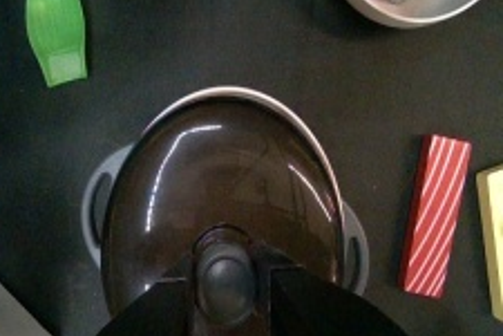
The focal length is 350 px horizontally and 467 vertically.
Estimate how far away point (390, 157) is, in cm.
22.7
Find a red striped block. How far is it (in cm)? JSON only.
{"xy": [439, 211], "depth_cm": 22.1}
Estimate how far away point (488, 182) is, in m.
0.219
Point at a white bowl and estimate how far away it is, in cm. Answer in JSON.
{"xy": [381, 12], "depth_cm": 18.8}
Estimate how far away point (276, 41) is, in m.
0.217
